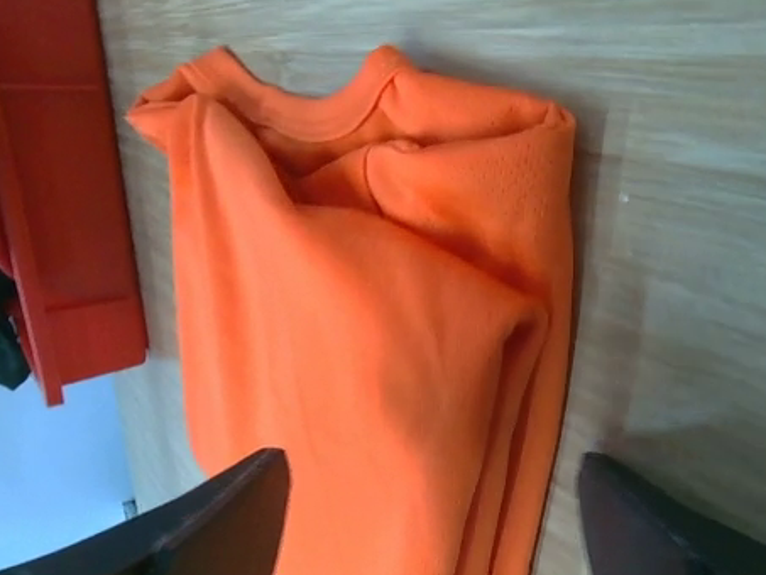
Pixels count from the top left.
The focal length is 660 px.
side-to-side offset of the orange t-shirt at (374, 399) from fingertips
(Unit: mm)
Left: 14 millimeters
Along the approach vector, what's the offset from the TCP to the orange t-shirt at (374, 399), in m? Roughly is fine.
0.02 meters
